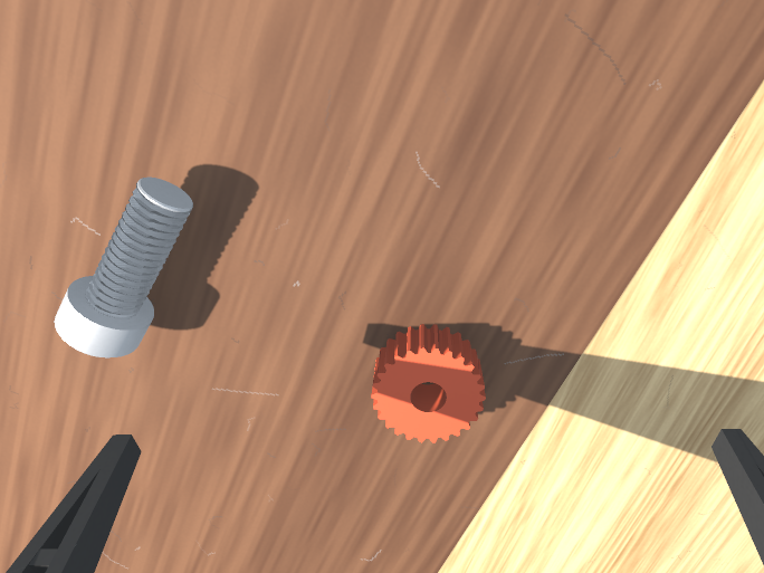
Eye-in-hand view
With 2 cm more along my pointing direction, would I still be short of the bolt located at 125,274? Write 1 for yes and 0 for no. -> 1
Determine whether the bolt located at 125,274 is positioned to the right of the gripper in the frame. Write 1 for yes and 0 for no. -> 0
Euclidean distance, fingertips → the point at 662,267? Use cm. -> 7.2 cm.
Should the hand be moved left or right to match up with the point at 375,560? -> Left.
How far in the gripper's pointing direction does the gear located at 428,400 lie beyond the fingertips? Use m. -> 0.028 m.
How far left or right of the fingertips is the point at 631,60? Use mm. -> 42 mm to the right.
